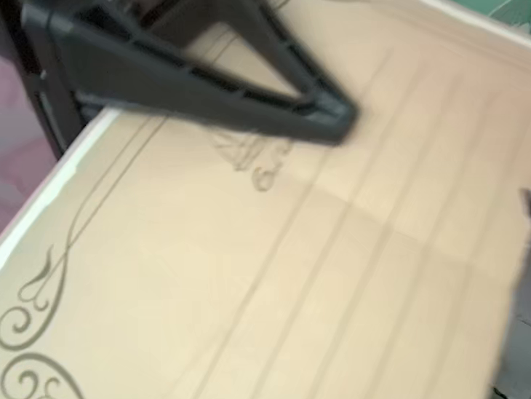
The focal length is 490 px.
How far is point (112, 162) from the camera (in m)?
0.14
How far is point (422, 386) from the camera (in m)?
0.12
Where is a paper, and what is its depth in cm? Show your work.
Location: (216, 344)
Opposite edges: (82, 136), (489, 392)
Apparent span = √((489 - 82)² + (392 - 136)²) = 481 px
Real span ≈ 12.9 cm
Depth = focal length · real span / apparent span = 490 · 12.9 / 481 = 13.1 cm
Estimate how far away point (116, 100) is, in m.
0.14
